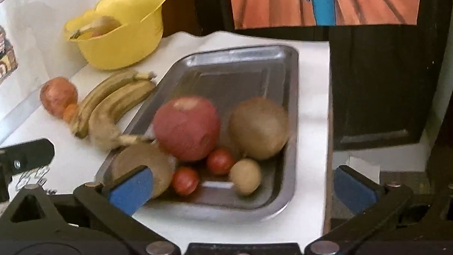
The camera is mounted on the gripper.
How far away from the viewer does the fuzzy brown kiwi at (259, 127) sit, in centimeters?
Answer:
25.0
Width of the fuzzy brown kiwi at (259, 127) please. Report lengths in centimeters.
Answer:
5.8
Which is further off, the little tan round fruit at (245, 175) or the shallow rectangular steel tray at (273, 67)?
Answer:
shallow rectangular steel tray
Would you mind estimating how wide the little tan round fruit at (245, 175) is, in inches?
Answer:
1.1
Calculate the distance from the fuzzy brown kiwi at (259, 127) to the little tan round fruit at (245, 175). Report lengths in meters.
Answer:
0.046
